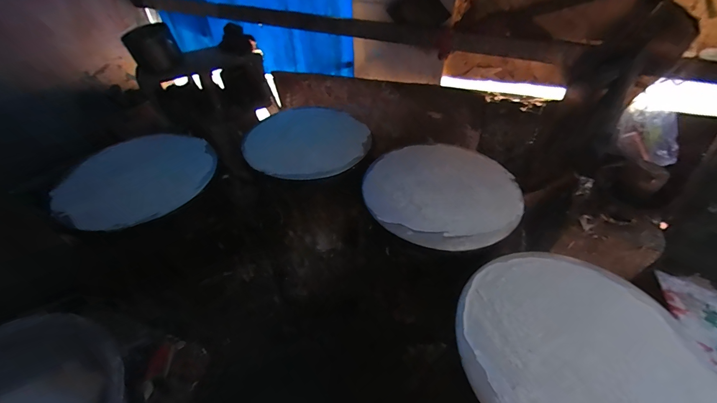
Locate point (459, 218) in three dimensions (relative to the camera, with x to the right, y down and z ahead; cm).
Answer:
(22.5, 3.8, 72.0)

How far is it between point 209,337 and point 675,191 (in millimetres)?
1516

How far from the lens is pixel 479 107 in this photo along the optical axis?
1059 millimetres

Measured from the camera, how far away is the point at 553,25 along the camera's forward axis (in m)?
0.826

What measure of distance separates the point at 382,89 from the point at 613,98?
662 mm

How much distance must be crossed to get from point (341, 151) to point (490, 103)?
1.659 feet

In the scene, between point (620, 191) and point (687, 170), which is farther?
point (687, 170)

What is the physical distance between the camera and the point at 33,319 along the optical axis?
752mm

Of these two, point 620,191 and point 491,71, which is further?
point 491,71

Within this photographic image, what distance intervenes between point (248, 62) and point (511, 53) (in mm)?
835

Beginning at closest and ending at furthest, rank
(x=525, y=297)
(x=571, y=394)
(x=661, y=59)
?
(x=571, y=394), (x=525, y=297), (x=661, y=59)

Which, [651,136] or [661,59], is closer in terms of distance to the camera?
[661,59]

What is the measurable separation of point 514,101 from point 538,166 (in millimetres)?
217

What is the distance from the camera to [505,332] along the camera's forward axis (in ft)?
1.760

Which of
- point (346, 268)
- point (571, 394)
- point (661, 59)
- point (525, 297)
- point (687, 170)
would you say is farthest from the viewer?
point (346, 268)

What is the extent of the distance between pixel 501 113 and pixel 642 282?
0.585 metres

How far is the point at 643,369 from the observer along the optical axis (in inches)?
19.16

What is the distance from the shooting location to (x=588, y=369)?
1.575 feet

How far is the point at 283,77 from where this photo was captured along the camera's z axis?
1.297 metres

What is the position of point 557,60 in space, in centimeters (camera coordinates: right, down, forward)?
(53.3, -37.8, 87.0)

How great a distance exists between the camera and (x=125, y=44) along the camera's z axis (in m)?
0.960

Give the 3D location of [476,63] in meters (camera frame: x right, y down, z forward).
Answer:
(0.357, -0.419, 0.985)

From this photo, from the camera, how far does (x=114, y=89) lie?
1.253 meters
